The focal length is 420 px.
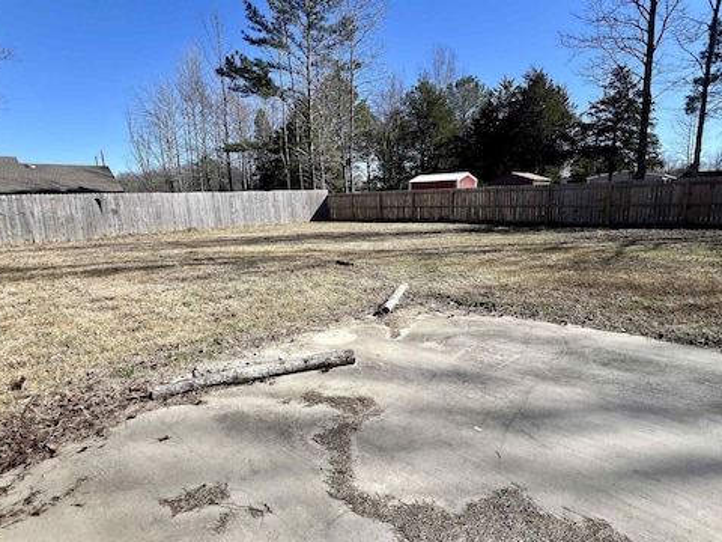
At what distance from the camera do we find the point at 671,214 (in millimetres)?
11948

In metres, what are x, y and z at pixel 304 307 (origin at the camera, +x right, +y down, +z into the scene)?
(-0.63, 0.42, 4.79)

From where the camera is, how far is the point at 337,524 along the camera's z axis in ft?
5.47

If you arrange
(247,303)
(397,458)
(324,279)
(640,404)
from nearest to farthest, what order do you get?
(397,458)
(640,404)
(247,303)
(324,279)

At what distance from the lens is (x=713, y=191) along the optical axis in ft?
36.8

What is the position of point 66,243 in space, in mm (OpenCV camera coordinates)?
(-8977, -856, 13172)

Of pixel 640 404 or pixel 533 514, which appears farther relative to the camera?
pixel 640 404

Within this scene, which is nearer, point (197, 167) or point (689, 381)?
point (689, 381)

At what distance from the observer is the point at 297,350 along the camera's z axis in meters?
3.54

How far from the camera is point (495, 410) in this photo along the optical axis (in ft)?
8.09

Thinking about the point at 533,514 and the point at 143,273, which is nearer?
the point at 533,514

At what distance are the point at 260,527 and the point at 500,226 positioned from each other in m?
13.8

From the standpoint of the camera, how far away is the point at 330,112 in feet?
69.1

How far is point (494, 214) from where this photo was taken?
632 inches

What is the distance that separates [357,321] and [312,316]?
19.7 inches

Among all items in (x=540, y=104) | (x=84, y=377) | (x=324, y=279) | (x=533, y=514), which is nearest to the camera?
(x=533, y=514)

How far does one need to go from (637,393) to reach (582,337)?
41.2 inches

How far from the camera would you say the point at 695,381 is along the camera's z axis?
2672 millimetres

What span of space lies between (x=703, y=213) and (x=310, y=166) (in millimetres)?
17187

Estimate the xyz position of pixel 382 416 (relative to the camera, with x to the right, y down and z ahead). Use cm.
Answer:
(13, 85, 247)

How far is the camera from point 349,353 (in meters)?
3.26

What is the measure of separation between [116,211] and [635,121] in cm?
2833

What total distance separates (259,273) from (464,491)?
223 inches
